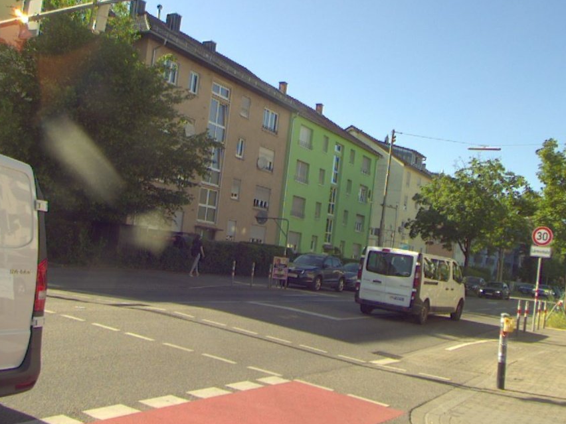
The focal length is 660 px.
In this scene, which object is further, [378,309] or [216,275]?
[216,275]

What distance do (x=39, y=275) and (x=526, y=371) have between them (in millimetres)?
9780

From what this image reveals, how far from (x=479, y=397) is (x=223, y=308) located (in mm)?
7477

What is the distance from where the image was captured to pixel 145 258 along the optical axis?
84.1 ft

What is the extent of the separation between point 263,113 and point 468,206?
1735cm

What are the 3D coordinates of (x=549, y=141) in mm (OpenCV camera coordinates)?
(10751, -2749, 27743)

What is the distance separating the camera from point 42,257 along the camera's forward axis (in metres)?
4.08

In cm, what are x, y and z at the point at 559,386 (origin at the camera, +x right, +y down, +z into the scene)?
(438, 269, 1075)

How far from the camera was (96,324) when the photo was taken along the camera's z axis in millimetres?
9884

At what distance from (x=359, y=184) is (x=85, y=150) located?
44851 millimetres

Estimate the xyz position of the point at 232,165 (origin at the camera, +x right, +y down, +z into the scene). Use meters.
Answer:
(-3.46, -2.99, 44.05)

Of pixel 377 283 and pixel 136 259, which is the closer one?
pixel 377 283

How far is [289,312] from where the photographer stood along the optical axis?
16749 millimetres

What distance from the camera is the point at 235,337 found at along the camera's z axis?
1098 centimetres

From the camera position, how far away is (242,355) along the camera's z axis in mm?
9297

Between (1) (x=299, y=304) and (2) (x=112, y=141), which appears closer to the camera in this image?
(1) (x=299, y=304)

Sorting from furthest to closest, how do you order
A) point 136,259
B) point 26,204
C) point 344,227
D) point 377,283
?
point 344,227 → point 136,259 → point 377,283 → point 26,204

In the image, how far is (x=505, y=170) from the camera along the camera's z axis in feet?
175

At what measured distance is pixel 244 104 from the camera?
148 feet

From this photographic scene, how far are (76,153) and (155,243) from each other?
8.03 m

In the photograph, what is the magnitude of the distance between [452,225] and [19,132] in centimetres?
4105

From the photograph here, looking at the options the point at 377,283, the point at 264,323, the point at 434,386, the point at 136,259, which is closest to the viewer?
the point at 434,386

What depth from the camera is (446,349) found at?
46.8 ft
